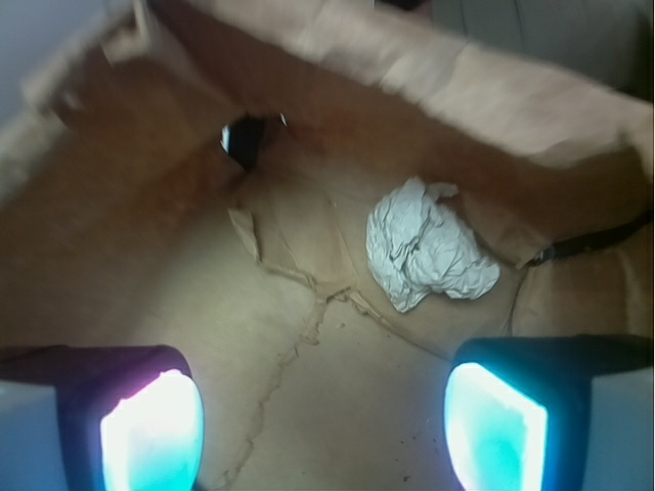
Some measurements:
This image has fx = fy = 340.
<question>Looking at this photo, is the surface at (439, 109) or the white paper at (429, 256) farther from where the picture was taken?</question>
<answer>The white paper at (429, 256)</answer>
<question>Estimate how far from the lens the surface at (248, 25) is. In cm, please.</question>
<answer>About 7.1 centimeters</answer>
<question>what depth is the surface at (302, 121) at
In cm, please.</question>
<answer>About 16.0 centimeters</answer>
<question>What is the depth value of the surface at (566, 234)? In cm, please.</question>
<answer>About 13.6 centimeters</answer>
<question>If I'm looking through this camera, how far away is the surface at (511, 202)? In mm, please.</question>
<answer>About 152 millimeters</answer>
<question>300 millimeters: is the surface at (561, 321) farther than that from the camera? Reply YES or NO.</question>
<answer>NO</answer>
